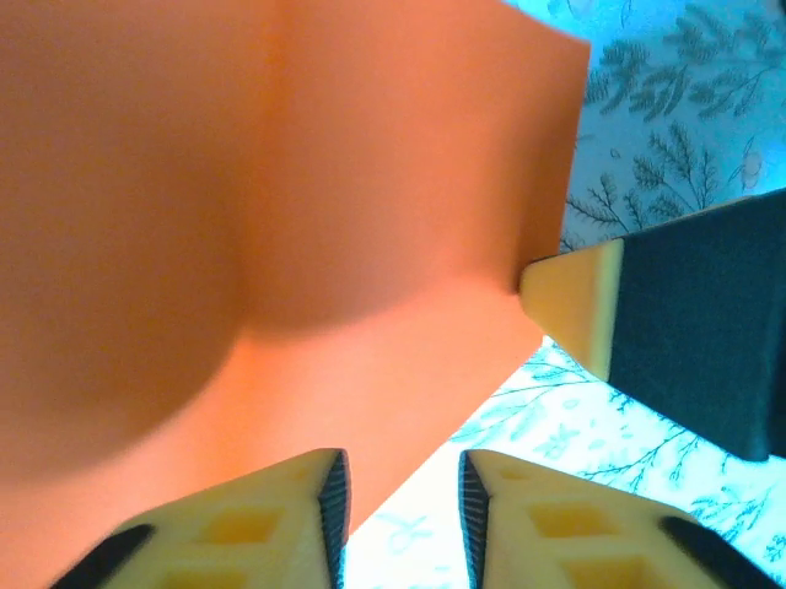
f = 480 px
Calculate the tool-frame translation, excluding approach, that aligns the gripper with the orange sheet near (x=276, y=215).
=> Left 3.2 cm, up 3.8 cm.
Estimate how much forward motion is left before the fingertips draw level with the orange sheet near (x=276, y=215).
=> 4.7 cm.
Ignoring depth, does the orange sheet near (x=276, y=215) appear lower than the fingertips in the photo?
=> No.
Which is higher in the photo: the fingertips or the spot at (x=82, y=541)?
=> The fingertips.
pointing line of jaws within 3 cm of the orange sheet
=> No.
